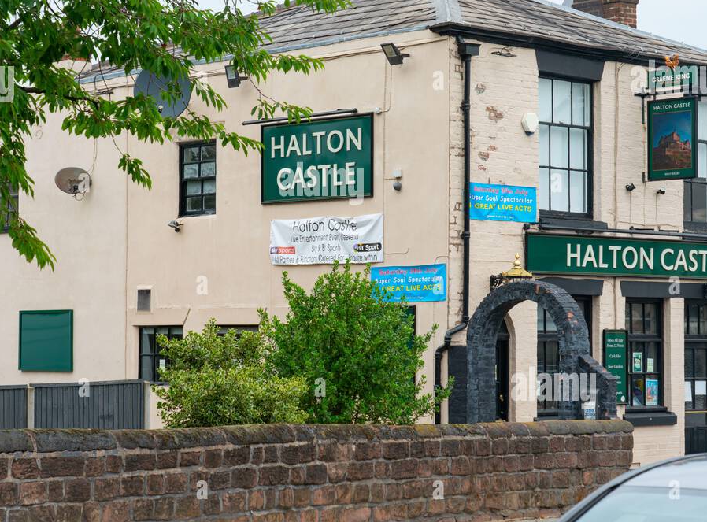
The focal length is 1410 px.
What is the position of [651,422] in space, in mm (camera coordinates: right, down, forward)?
(4676, 2531, 22320)

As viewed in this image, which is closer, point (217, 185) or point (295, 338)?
point (295, 338)

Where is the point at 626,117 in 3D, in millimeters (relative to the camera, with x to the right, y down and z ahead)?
(4370, -2297, 22627)

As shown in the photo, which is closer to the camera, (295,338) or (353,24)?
(295,338)

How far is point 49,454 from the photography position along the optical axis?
11442mm

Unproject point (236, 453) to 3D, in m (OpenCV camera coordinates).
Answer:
(-1.06, 1.74, 12.78)

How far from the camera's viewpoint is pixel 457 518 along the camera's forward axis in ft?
48.2

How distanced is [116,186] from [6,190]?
10.7 metres

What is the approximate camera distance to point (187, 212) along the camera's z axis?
24333mm

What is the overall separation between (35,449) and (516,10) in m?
13.9

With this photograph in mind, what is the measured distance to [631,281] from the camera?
22485 millimetres

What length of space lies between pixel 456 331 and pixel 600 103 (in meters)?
4.80

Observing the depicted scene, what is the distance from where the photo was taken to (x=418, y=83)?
68.8 feet

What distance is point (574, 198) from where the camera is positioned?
22.2 metres

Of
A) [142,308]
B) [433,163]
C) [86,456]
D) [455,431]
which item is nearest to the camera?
[86,456]

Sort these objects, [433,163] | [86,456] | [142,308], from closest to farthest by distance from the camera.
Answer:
[86,456] → [433,163] → [142,308]

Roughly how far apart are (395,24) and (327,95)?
1.58 metres

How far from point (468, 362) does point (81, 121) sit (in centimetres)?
735

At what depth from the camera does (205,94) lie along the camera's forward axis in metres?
16.4

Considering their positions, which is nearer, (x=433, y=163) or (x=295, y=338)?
(x=295, y=338)

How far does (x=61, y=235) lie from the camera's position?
2655 centimetres

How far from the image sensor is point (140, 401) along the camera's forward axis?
21.8 meters

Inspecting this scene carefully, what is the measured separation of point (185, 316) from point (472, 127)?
6.29m
